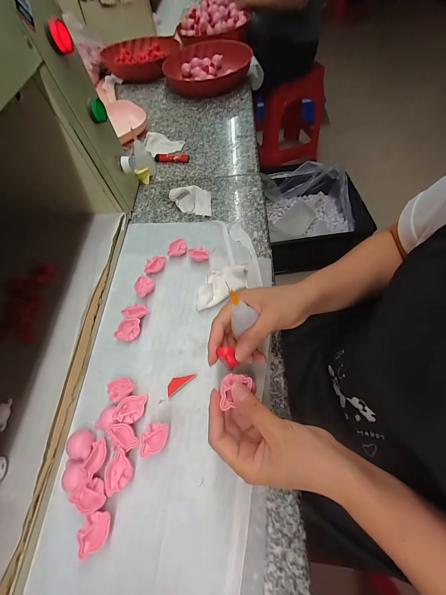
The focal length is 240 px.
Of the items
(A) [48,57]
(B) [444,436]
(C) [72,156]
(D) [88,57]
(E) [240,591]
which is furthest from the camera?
(D) [88,57]

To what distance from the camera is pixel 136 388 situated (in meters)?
0.290

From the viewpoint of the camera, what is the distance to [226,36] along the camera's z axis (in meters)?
0.732

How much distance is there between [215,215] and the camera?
16.78 inches

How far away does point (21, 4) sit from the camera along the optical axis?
0.775 ft

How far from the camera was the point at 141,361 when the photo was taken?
11.92 inches

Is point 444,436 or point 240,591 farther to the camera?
point 240,591

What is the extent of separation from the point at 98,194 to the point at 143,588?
0.477 m

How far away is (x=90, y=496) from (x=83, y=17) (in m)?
1.324

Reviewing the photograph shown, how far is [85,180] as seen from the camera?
367 mm

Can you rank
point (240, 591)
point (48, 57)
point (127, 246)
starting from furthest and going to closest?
1. point (127, 246)
2. point (48, 57)
3. point (240, 591)

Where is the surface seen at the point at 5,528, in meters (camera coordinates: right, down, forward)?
(-0.206, 0.220, 0.226)

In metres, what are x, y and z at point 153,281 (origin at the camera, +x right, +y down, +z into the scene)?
(-0.104, -0.023, 0.355)

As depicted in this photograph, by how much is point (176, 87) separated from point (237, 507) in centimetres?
90.0

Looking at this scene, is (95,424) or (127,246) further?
(127,246)

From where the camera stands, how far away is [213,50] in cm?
71.5

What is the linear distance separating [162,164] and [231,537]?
2.020 feet

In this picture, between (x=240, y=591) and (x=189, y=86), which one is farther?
(x=189, y=86)

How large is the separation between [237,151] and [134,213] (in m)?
0.267

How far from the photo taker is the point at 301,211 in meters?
1.271

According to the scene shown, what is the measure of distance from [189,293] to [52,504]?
0.884ft

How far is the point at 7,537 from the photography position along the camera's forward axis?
0.223 m

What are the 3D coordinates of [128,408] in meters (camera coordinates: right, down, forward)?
(-0.108, 0.126, 0.271)
